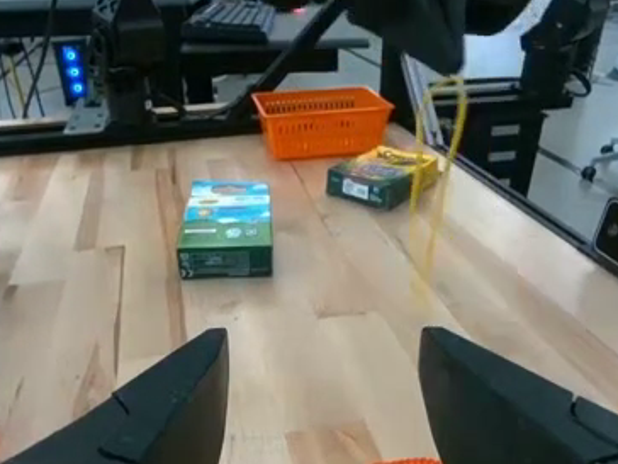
**quick q: point (606,378) farther from cam than point (573,206)?
A: Yes B: No**
B

**From this vantage point, how far off is point (7,308)?
A: 22.5 centimeters B: 38.2 centimeters**
B

**Compare the depth of point (432,337) and point (428,271). Which is farther?
A: point (428,271) B: point (432,337)**
A

**How far would I have to move to get from point (428,271) to point (97,141) in a straight line?
A: 98.3 centimeters B: 48.0 centimeters**
B

**how much behind point (277,288) is point (97,141)
A: 55.5 centimeters B: 29.6 centimeters C: 104.2 centimeters D: 195.5 centimeters**
B

**What is the true 3D distance from point (606,378) to point (7,308)?
A: 81.0 centimeters B: 39.5 centimeters**
B

